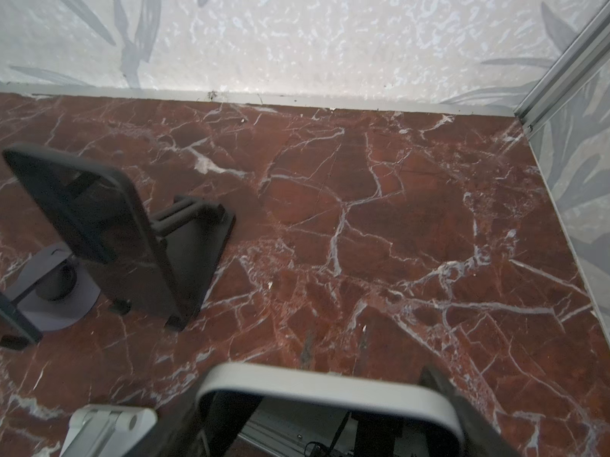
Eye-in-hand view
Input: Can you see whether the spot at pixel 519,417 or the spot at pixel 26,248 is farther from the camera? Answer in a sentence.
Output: My answer is the spot at pixel 26,248.
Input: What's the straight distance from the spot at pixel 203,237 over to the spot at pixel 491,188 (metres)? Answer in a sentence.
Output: It's about 0.347 meters.
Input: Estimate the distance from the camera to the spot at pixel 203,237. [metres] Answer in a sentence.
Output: It's roughly 0.279 meters from the lens.
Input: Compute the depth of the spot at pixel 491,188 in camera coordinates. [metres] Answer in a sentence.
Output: Its depth is about 0.313 meters.
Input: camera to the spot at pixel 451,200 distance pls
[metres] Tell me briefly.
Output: About 0.306 meters from the camera.
